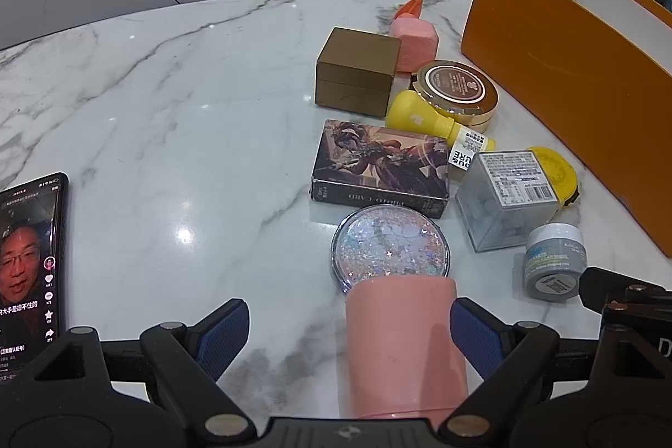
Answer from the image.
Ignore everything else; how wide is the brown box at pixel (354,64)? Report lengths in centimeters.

5.8 centimeters.

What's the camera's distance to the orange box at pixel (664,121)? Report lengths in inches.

9.2 inches.

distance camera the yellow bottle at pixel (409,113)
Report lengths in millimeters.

286 millimeters.

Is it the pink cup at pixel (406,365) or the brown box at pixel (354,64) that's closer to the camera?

The pink cup.

